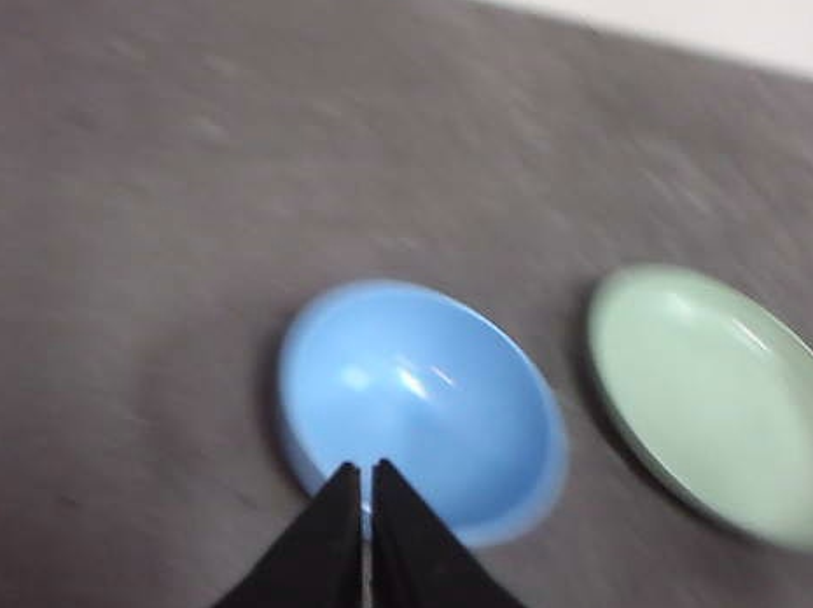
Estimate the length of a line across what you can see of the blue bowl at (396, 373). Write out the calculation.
Real size ≈ 13.9 cm
Edges: (280, 366), (564, 451)
Size in pixels = sqrt((564 - 280)^2 + (451 - 366)^2) = 296 px
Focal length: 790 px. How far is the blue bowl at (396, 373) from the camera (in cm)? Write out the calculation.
Depth = focal length * real size / size in pixels = 790 * 13.9 / 296 = 37.1 cm
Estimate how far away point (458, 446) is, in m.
0.398
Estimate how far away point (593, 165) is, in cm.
65.7
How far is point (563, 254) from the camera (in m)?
0.562
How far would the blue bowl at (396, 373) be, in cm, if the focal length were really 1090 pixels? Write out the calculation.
Depth = focal length * real size / size in pixels = 1090 * 13.9 / 296 = 51.2 cm
